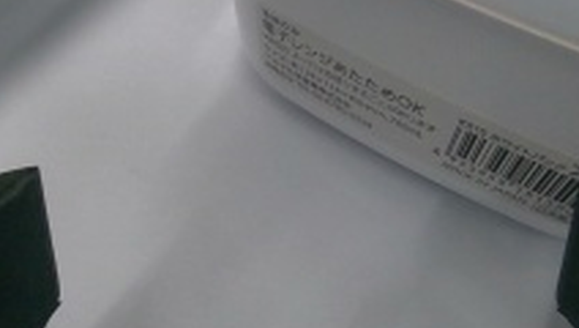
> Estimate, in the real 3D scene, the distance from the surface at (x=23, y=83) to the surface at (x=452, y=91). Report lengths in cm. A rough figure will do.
10 centimeters
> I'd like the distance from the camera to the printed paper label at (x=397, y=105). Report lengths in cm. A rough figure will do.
12 centimeters
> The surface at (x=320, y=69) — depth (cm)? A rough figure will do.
12 centimeters
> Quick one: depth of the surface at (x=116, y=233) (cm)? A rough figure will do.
13 centimeters
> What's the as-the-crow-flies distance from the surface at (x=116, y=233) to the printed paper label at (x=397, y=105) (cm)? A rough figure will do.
6 centimeters
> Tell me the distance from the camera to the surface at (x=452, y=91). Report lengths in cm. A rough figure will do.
11 centimeters
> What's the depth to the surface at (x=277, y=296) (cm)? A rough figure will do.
12 centimeters
